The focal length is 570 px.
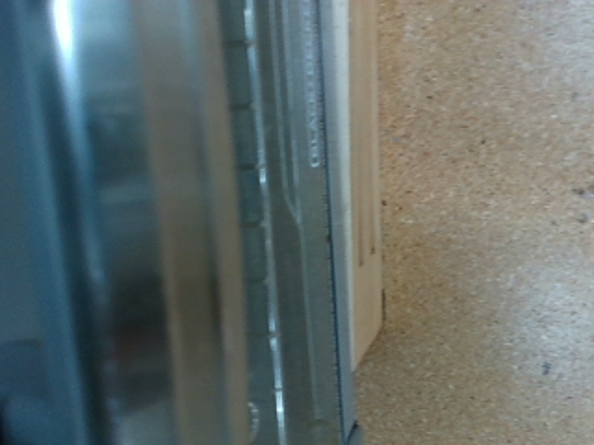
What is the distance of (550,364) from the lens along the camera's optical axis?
11.21 inches

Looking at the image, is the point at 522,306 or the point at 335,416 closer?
the point at 335,416

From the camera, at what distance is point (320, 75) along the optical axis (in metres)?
0.22

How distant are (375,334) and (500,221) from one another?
85 millimetres

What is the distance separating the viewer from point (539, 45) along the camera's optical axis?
26.4 centimetres

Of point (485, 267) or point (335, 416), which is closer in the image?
point (335, 416)

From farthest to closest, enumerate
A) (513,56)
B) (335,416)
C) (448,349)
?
(448,349) → (513,56) → (335,416)

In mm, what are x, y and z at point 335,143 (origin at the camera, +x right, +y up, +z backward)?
(11, 31, -228)

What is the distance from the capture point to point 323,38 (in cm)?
21.9

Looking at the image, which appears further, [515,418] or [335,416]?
[515,418]

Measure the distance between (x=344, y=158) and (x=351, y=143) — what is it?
0.01m

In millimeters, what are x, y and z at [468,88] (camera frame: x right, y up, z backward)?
(79, 65, -277)

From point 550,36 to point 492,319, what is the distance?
0.457ft

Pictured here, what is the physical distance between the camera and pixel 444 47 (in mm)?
277

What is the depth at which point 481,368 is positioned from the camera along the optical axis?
296mm

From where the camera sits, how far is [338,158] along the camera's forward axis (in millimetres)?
230

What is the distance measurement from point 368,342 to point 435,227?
0.224 feet

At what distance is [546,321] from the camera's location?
0.926 ft

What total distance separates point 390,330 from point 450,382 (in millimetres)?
41

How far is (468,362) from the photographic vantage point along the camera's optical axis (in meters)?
0.30

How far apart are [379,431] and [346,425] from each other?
0.09m

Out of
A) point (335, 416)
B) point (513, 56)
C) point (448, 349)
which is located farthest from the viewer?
point (448, 349)

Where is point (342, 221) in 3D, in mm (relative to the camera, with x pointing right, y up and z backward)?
(15, 0, -235)
